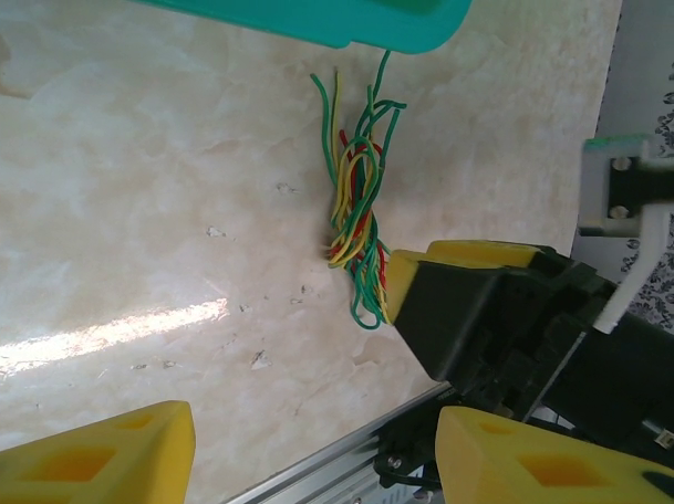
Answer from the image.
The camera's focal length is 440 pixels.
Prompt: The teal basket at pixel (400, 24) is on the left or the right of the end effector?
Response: Right

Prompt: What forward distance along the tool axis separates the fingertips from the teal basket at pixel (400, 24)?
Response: 0.105 metres

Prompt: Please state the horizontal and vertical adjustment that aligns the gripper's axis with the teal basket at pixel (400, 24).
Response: 0.029 metres right, 0.082 metres up

